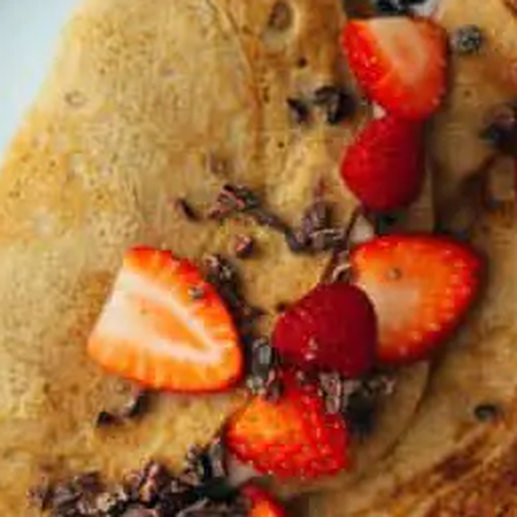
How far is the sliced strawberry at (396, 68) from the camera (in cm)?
79.8
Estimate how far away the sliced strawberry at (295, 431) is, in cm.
78.1
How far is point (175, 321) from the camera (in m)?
0.794
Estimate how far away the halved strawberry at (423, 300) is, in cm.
79.0
